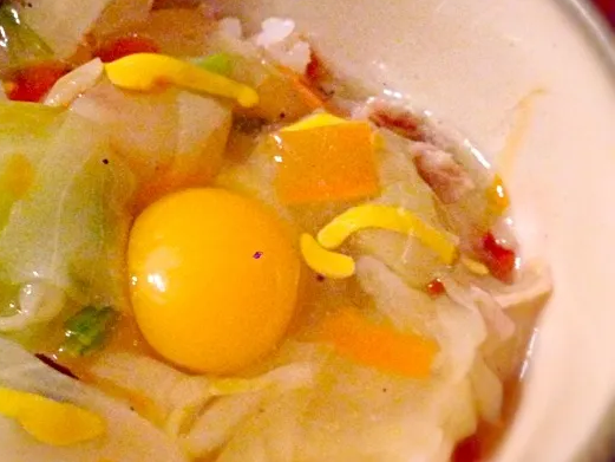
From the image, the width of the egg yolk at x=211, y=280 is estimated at 0.032 m.
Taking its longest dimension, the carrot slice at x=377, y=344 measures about 0.022 m.
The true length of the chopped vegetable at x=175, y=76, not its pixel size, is 0.029 m.
